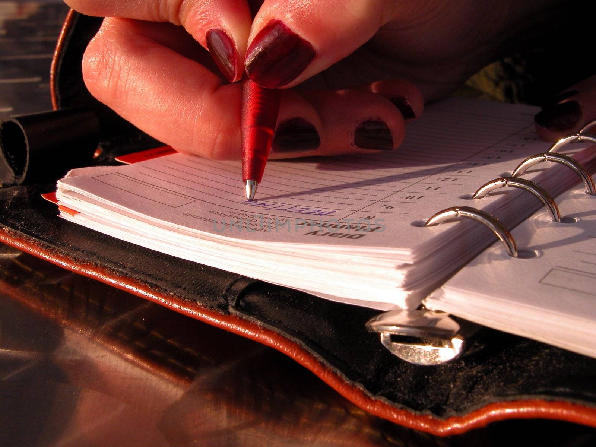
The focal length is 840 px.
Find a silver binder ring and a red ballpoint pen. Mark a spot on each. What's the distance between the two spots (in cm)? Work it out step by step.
Silver binder ring: at (478, 218), depth ≈ 17.9 cm
Red ballpoint pen: at (257, 130), depth ≈ 22.8 cm
Gap across the image ≈ 5.5 cm
Depth gap = 22.8 − 17.9 = 4.9 cm
Distance = √(gap across the image² + depth gap²) = √(5.5² + 4.9²) = 7.4 cm
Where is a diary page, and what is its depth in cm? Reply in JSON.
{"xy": [330, 184], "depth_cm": 23.0}
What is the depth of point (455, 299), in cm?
16.7
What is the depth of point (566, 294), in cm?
16.3
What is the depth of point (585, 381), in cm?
15.7
